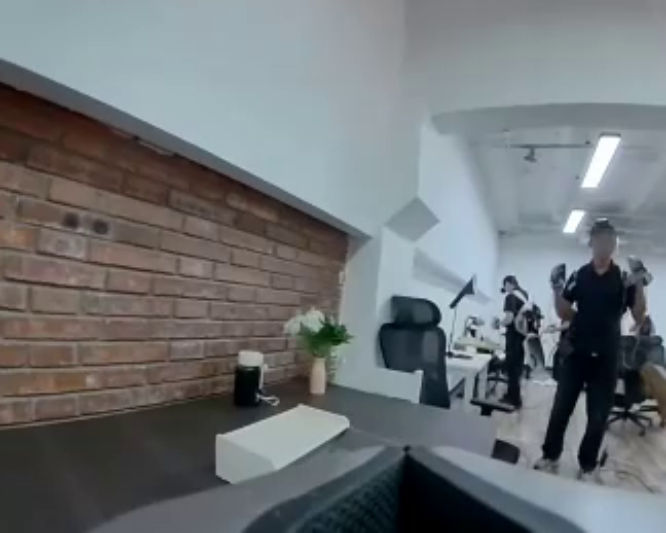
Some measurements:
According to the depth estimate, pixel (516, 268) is 4.90 m from the camera.
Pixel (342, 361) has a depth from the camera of 1.25 m.
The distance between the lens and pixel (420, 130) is 1.45 m.
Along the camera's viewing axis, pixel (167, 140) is 0.72 m out.
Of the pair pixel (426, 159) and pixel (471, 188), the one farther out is pixel (471, 188).
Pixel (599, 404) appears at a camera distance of 1.41 m.
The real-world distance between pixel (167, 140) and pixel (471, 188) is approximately 3.41 m.
